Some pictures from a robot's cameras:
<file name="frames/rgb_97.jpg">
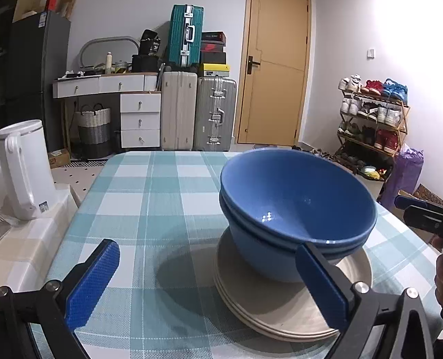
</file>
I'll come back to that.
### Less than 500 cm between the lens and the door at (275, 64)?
yes

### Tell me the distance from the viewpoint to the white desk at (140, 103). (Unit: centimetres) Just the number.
202

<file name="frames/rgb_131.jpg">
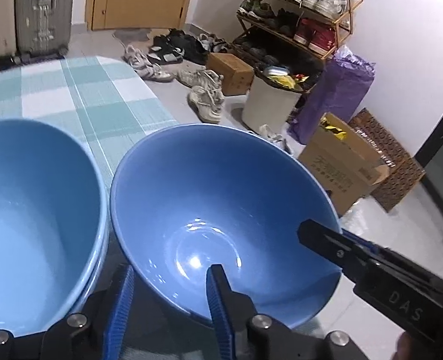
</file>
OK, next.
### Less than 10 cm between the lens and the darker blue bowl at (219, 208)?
no

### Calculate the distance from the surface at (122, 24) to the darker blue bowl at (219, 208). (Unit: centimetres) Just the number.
292

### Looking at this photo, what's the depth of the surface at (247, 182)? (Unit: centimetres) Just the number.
25

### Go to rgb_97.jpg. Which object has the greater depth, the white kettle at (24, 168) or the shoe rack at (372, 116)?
shoe rack

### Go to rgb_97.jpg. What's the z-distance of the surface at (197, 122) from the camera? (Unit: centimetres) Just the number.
230

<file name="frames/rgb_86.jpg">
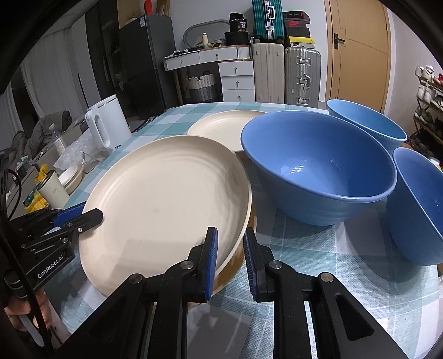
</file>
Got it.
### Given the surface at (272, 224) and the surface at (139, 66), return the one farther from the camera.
surface at (139, 66)

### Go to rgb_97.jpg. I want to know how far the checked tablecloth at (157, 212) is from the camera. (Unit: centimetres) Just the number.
47

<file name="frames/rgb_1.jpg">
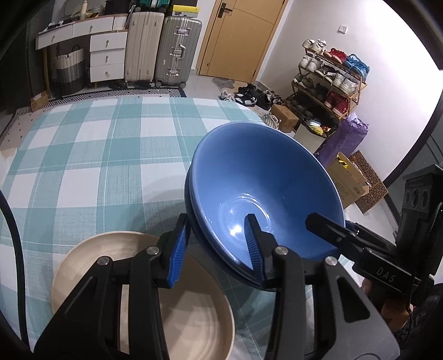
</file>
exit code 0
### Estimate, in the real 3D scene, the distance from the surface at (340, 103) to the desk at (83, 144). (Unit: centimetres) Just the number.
207

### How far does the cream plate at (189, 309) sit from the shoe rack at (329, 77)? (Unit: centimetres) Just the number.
212

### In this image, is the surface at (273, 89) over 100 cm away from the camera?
yes

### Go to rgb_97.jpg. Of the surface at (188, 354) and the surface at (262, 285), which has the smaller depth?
surface at (188, 354)

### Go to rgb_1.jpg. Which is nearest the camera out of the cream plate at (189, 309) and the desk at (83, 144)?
cream plate

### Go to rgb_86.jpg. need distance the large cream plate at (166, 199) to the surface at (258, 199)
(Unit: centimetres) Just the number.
12

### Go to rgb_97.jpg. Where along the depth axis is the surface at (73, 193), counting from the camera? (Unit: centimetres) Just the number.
66

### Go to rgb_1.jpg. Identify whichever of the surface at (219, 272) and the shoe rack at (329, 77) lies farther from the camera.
shoe rack at (329, 77)

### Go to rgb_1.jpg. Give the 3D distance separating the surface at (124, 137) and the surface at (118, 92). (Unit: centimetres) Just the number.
172

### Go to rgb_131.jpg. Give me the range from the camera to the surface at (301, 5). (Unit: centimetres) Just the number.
140

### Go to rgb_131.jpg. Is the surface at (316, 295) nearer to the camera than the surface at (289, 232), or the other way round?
surface at (316, 295)

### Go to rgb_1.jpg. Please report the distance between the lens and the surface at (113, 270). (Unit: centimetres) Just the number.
7

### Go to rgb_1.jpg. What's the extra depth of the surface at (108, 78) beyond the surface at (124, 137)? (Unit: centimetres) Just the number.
112

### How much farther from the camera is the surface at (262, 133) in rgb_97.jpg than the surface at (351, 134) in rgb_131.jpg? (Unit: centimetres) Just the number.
201

